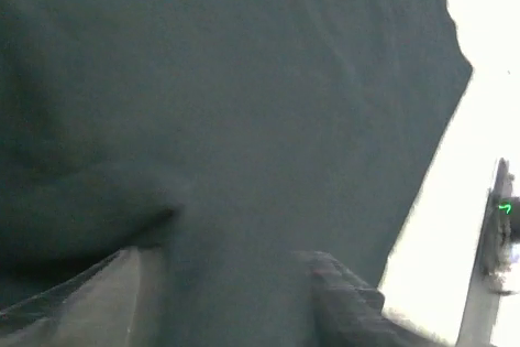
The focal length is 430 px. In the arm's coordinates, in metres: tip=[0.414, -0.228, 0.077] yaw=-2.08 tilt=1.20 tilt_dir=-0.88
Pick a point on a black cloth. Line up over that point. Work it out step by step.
Black cloth: at (232, 106)
Going straight down, the gripper lands at: (135, 263)
Offset right in the picture ≈ 0.054 m
Offset up in the picture ≈ 0.090 m
Picture right, in the arm's axes = (cos(yaw), sin(yaw)) = (cos(-2.08), sin(-2.08)) = (-0.487, -0.873)
Picture up, in the arm's axes = (-sin(yaw), cos(yaw)) = (0.873, -0.487)
Move = offset right * picture right + offset up * picture up = 0.054 * (-0.487, -0.873) + 0.090 * (0.873, -0.487) = (0.052, -0.091) m
Target = tip + move = (0.414, -0.228) + (0.052, -0.091) = (0.466, -0.319) m
Length of the move = sqrt(0.052^2 + (-0.091)^2) = 0.105 m
Lined up to begin with (within 0.02 m)? 0.105 >= 0.02, so no
